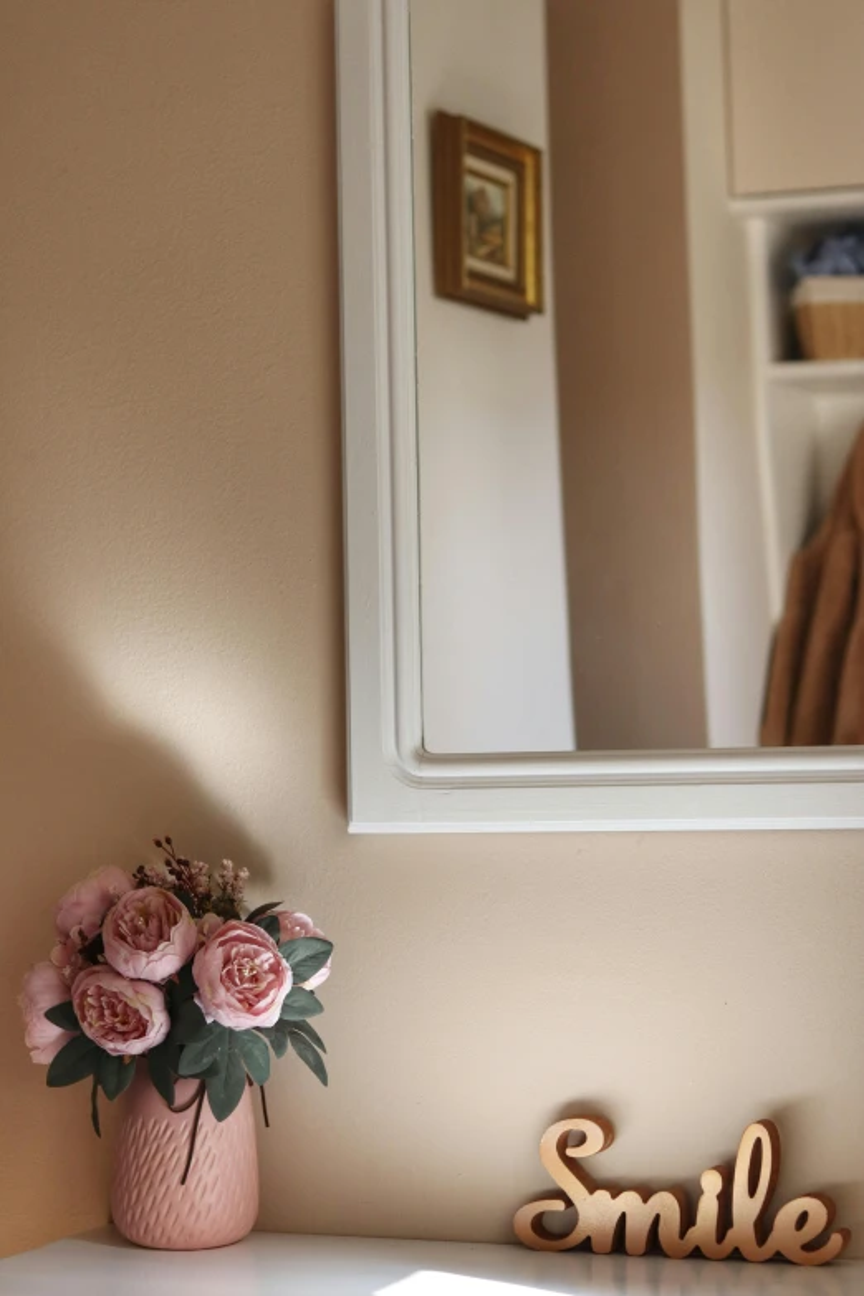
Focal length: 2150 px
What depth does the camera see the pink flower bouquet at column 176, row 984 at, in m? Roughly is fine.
Maybe 1.76 metres.
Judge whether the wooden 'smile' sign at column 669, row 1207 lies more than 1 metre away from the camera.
Yes
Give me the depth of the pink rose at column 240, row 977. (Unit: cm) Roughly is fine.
Its depth is about 170 centimetres.
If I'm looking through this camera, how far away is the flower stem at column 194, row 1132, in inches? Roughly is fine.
The camera is 69 inches from the flower stem at column 194, row 1132.
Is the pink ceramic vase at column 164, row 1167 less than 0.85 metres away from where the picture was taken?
No
